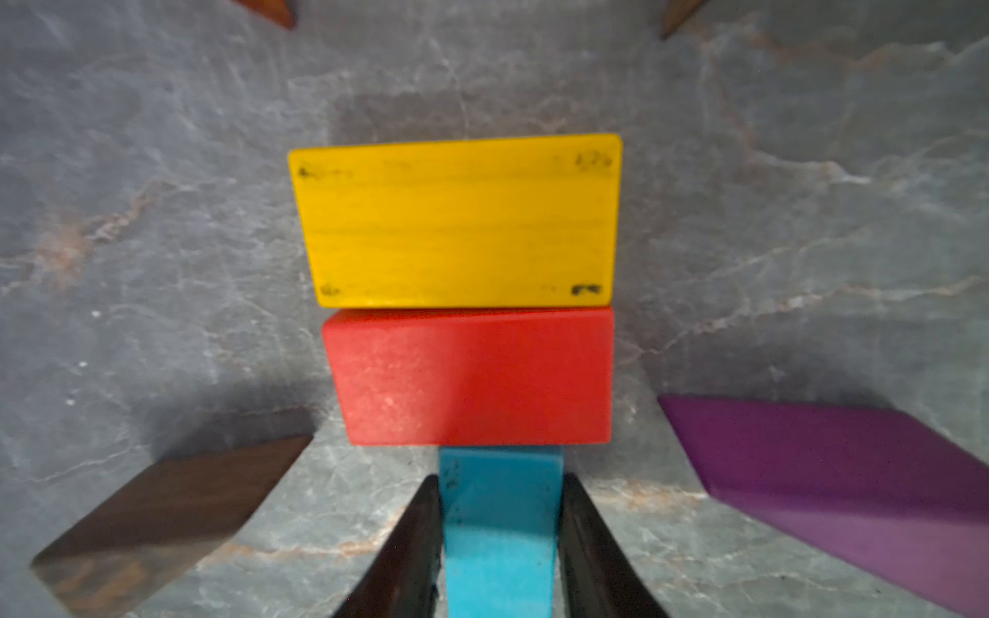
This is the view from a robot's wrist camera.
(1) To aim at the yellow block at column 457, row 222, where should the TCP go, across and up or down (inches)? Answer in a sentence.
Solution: In the wrist camera view, aligning the jaws with the yellow block at column 457, row 222 takes a move of 0.3 inches to the left and 2.8 inches up.
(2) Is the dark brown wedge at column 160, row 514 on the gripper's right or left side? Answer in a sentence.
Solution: With respect to the fingers, the dark brown wedge at column 160, row 514 is located on the left.
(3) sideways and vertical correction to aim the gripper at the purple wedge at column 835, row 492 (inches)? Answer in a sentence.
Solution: Pointing the fingers straight at the purple wedge at column 835, row 492 calls for a shift of 2.5 inches to the right and 1.2 inches up.
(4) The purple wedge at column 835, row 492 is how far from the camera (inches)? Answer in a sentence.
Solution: In this image, the depth of the purple wedge at column 835, row 492 is roughly 2.5 inches.
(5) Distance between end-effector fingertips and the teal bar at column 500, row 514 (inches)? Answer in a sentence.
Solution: From the fingertips, the distance to the teal bar at column 500, row 514 comes to 0.4 inches.
